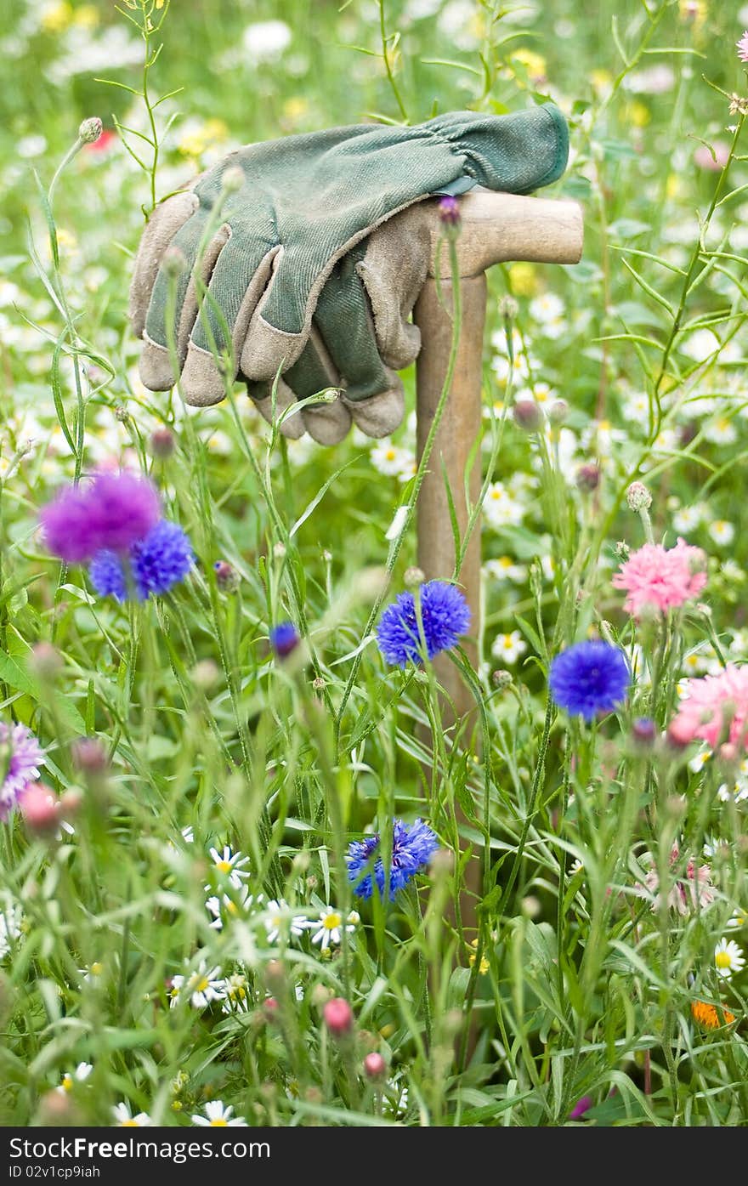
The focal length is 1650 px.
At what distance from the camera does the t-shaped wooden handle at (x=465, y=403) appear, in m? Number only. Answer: 0.82
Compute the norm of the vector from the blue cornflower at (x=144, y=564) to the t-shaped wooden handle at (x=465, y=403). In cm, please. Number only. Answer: 24
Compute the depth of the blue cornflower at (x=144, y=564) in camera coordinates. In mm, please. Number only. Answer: 644
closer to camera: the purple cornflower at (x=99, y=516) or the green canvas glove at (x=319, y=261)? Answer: purple cornflower
